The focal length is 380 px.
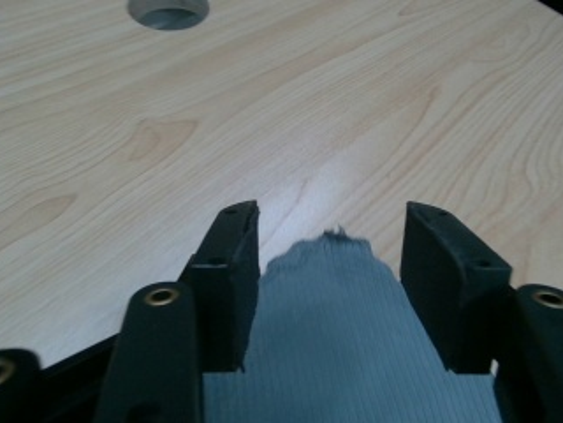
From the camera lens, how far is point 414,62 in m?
0.243

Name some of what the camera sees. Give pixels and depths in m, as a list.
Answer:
- cloth [335, 344]: 0.148 m

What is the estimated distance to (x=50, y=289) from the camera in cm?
14.8

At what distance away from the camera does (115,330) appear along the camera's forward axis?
14.3 centimetres

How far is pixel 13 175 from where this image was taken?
0.171m

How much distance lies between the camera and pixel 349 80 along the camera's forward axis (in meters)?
0.227

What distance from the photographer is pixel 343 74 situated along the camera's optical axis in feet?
0.751

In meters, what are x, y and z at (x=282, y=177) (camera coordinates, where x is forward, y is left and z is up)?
(0.186, -0.001, 0.017)

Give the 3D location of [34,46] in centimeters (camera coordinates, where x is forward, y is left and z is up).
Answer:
(21.2, 13.5, 9.0)

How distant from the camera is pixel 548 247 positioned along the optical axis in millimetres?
181

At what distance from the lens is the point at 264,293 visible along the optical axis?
0.156 metres

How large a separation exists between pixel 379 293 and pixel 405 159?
78mm

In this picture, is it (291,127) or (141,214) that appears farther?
(291,127)

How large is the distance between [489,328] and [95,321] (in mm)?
131

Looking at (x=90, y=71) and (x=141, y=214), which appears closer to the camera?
(x=141, y=214)

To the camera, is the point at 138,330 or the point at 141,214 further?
the point at 141,214

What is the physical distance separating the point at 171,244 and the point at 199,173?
0.038 m

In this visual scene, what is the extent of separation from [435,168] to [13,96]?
0.714ft
